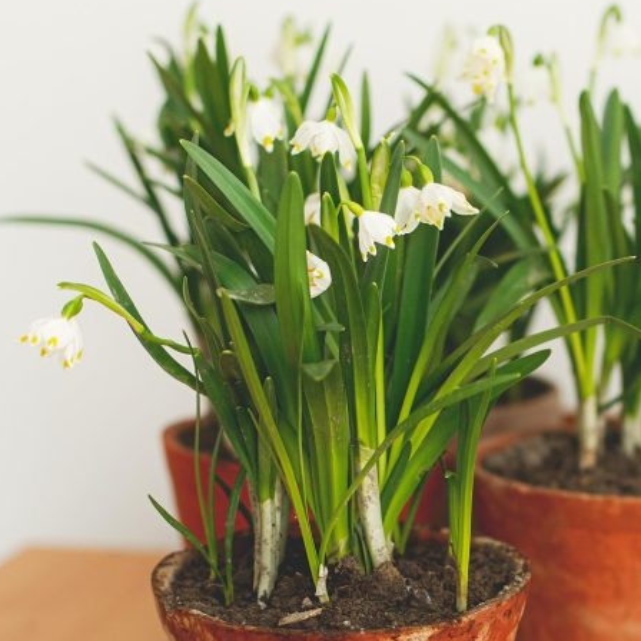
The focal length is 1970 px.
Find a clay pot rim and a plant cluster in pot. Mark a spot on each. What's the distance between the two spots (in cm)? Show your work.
Clay pot rim: pixel (341, 633), depth ≈ 69.7 cm
Plant cluster in pot: pixel (341, 457), depth ≈ 72.9 cm
Gap across the image ≈ 6.2 cm
Depth gap = 72.9 - 69.7 = 3.2 cm
Straight-line distance = √(gap across the image² + depth gap²) = √(6.2² + 3.2²) = 7.0 cm
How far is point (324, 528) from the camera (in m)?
0.736
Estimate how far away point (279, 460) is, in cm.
72.1
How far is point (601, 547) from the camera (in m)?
0.854
